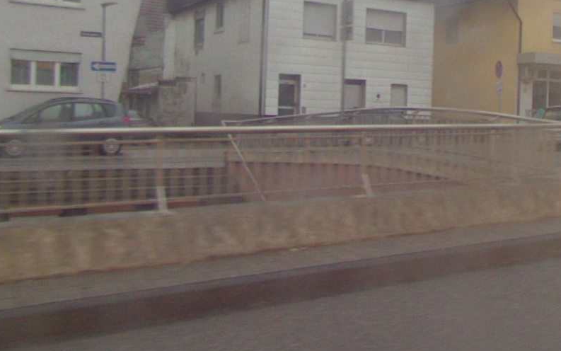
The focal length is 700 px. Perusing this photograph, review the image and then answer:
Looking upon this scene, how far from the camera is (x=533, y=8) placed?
108 feet

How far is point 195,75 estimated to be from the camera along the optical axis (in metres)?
36.1

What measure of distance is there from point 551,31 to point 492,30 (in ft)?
10.0

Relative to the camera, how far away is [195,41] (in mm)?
36126

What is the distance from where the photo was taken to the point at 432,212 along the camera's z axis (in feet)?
22.6

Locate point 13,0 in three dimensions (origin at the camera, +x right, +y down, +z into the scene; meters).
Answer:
(-8.60, -5.50, 23.29)

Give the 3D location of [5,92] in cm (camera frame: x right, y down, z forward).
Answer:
(-880, -264, 2351)

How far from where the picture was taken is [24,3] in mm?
23458

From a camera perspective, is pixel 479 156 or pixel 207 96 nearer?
pixel 479 156

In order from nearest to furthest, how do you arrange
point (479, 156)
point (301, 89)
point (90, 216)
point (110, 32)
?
point (479, 156) < point (90, 216) < point (110, 32) < point (301, 89)

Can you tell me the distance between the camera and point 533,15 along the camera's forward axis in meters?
32.9

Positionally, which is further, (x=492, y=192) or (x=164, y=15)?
(x=164, y=15)

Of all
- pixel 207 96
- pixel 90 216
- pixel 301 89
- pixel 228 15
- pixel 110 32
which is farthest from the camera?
pixel 207 96

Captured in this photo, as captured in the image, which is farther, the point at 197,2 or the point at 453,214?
the point at 197,2

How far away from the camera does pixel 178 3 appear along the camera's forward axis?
38630 millimetres

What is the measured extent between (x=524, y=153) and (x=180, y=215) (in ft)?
26.8

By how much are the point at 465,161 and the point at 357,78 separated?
73.2 ft

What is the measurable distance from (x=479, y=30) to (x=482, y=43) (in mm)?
767

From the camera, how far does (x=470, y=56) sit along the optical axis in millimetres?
35546

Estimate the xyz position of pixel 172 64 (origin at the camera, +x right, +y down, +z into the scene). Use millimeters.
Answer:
(-5999, -6062, 39703)

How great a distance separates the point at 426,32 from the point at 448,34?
239 inches

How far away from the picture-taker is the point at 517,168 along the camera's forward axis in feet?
25.6

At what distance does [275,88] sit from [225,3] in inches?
231
